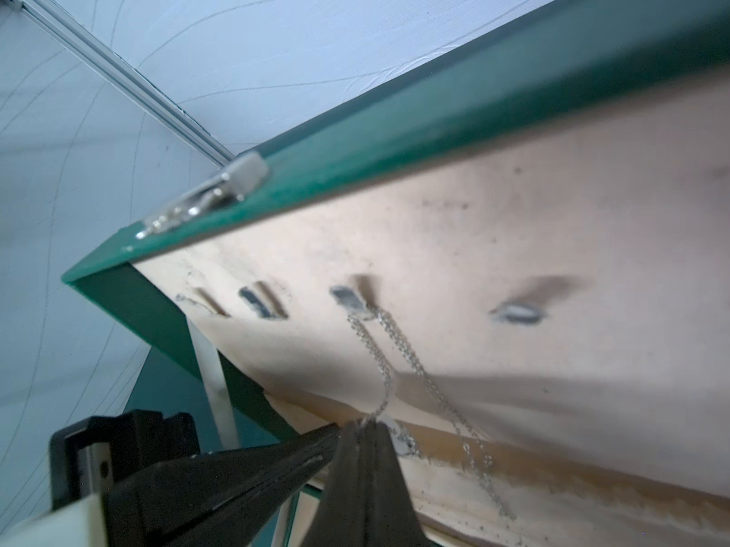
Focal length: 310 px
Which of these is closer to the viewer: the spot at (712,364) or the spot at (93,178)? Of the spot at (712,364) and the spot at (93,178), the one in front from the camera's view is the spot at (712,364).
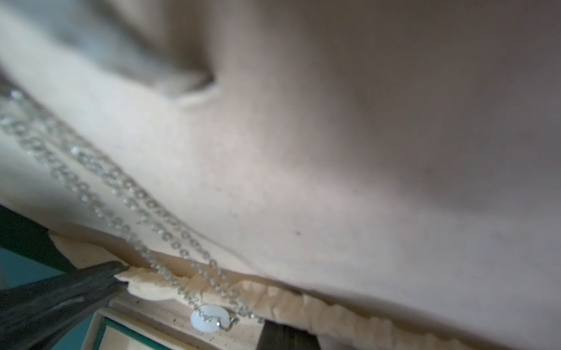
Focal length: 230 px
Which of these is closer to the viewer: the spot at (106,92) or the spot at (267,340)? Of the spot at (106,92) and the spot at (267,340), the one in front from the camera's view is the spot at (106,92).
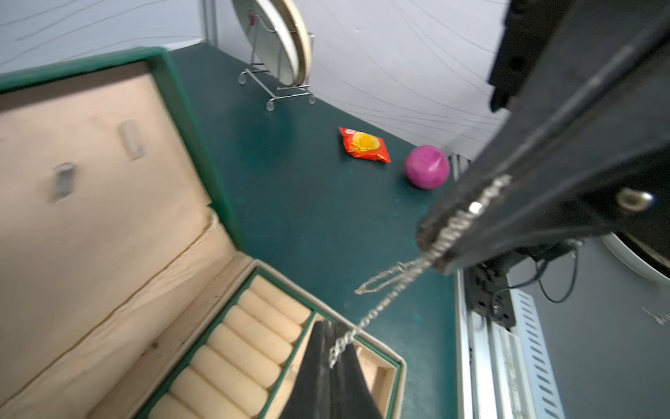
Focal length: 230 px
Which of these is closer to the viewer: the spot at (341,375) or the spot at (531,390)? Of the spot at (341,375) and the spot at (531,390), the one in front from the camera's view is the spot at (341,375).
